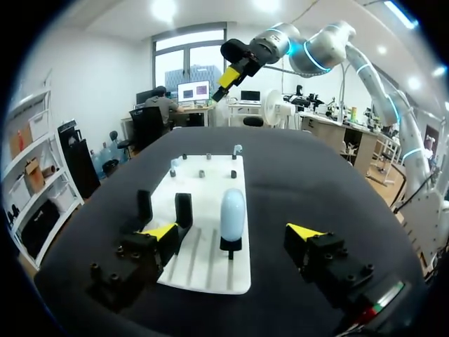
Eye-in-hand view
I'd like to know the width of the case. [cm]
2.2
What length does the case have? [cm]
5.0
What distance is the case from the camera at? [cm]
12.6
